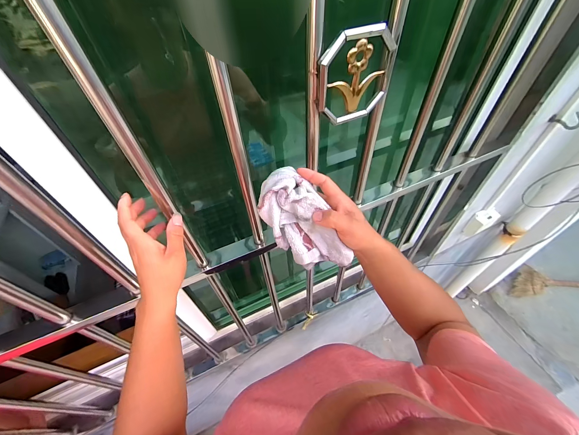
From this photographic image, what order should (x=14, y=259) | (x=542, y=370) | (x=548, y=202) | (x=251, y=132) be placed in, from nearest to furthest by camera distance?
(x=251, y=132)
(x=548, y=202)
(x=14, y=259)
(x=542, y=370)

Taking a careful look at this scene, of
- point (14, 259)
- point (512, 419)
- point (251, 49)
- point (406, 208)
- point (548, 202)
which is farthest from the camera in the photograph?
point (14, 259)

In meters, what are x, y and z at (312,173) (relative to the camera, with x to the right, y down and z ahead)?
(0.034, -0.065, 0.368)

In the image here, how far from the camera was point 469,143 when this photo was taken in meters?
0.671

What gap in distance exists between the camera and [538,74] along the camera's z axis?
57.3cm

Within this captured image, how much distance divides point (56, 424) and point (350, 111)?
45.85 inches

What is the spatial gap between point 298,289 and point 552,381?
7.316 feet

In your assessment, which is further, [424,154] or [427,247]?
[427,247]

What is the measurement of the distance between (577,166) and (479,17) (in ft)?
2.457

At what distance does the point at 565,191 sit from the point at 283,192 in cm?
141.8

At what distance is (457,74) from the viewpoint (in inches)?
25.50

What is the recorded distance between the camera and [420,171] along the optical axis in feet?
2.649

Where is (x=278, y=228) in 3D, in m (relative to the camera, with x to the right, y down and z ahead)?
(-0.015, 0.015, 0.341)

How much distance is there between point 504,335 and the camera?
198.9cm

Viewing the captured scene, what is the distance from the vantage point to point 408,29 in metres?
0.567

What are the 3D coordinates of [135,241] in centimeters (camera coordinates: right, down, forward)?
(-19.7, 3.1, 31.9)

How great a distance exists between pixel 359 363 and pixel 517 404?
15.0 cm

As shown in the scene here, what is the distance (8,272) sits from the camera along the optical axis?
1607 mm

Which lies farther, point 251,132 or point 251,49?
point 251,132

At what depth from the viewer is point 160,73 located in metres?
0.740

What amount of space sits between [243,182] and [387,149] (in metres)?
0.559

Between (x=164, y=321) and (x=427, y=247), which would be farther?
(x=427, y=247)

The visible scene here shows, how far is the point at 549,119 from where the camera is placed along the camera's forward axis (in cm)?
67.9
